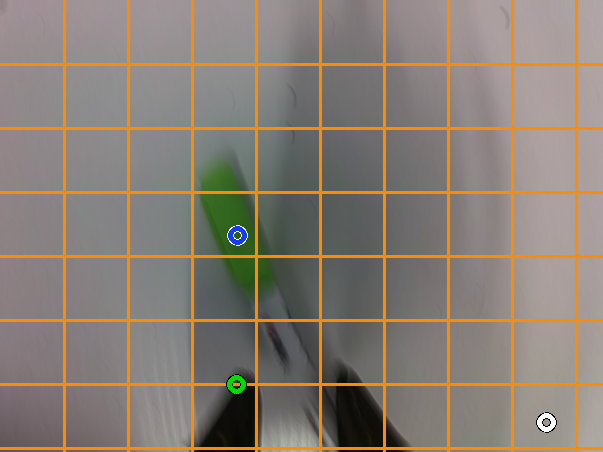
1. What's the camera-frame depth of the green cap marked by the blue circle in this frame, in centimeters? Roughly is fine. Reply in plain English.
The camera is 10 cm from the green cap marked by the blue circle.
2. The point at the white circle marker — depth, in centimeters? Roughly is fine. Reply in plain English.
It's about 9 cm away.
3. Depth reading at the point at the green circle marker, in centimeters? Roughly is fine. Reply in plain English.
Maybe 9 cm.
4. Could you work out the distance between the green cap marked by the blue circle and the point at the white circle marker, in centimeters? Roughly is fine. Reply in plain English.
roughly 15 cm
